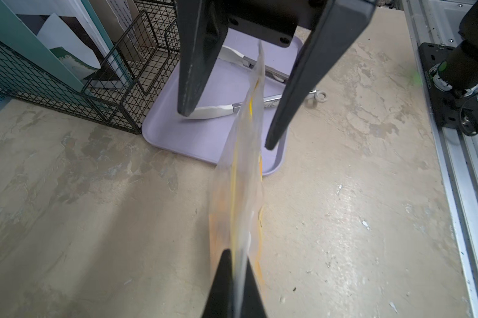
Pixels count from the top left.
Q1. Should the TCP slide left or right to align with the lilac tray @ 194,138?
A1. left

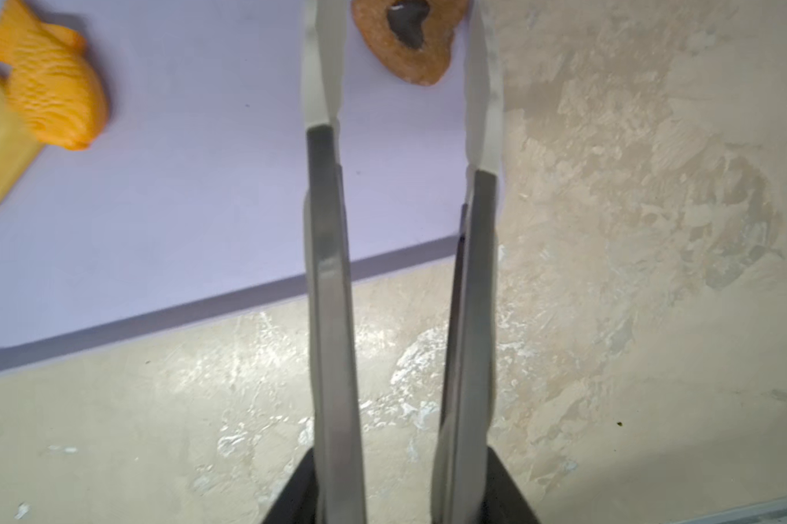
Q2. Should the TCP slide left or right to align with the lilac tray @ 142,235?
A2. left

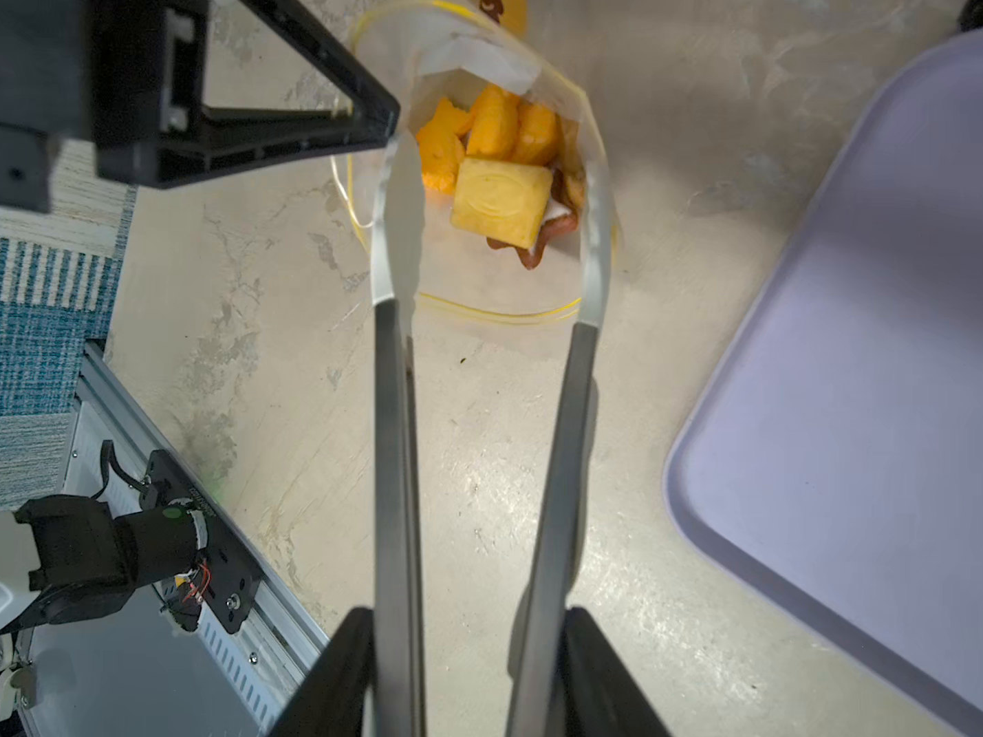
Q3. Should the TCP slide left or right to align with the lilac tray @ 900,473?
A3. right

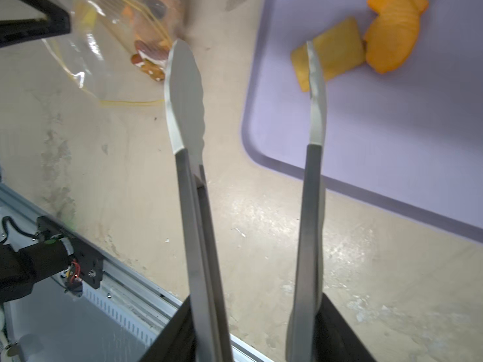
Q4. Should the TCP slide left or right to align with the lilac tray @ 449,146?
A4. right

